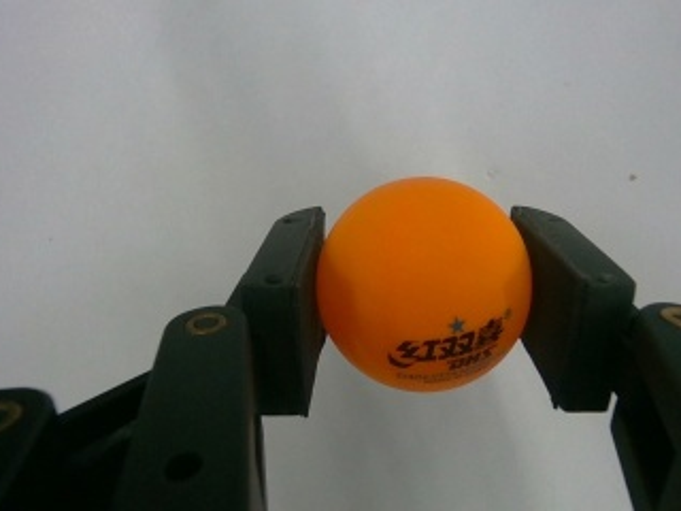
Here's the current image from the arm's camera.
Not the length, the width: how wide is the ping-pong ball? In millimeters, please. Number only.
41

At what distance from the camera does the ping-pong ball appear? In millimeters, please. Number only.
82

